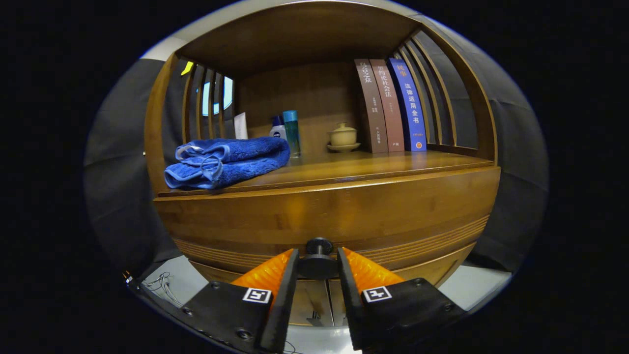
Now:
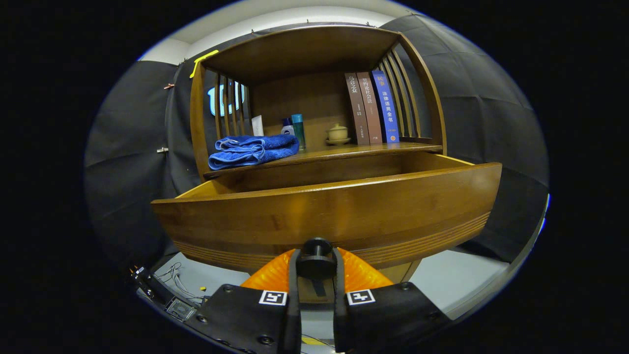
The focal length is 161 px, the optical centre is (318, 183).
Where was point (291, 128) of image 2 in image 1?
[282, 128]
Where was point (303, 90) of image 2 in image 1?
[300, 82]
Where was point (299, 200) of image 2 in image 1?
moved
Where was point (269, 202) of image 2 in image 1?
moved
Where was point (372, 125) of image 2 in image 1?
[391, 127]
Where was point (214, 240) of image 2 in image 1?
moved
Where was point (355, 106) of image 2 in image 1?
[369, 101]
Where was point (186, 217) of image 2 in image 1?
moved
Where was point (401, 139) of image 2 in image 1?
[429, 147]
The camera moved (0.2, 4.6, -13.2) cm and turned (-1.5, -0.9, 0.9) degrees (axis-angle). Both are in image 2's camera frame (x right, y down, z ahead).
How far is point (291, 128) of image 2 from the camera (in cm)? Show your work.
In image 1: (282, 128)
Lens distortion: too large to triangulate
Depth ≈ 53.9 cm
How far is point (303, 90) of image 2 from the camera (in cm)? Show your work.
In image 1: (300, 82)
Lens distortion: too large to triangulate
Depth ≈ 54.3 cm
